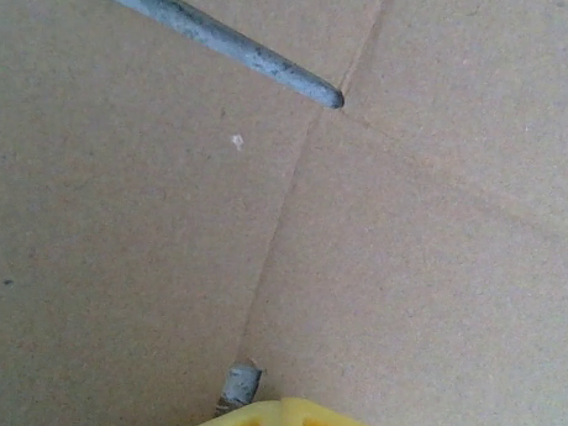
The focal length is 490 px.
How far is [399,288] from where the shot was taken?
10.4 centimetres

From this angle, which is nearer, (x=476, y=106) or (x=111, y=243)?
(x=111, y=243)

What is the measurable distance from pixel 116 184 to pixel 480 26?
8.4 centimetres

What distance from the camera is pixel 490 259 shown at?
11.5cm

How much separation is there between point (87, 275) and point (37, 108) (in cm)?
2.7

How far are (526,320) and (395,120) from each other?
0.06m

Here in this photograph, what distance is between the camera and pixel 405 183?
10.3 cm

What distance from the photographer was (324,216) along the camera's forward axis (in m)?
0.10

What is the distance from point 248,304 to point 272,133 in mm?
32

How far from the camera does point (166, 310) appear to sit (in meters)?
0.08

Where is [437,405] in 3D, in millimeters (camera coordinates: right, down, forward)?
(36, 45, 112)

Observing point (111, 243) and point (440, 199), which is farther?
point (440, 199)

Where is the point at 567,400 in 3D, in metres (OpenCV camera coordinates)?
(0.079, 0.052, 0.133)

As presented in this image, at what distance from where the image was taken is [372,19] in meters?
0.10

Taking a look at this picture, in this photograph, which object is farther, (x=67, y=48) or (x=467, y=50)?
(x=467, y=50)

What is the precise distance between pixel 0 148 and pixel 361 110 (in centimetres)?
6.3

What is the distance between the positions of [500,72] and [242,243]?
0.07 meters

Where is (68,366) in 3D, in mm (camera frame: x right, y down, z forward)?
(-35, 25, 77)

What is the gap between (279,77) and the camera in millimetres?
89

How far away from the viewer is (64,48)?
2.91 inches

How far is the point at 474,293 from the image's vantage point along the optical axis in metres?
0.11
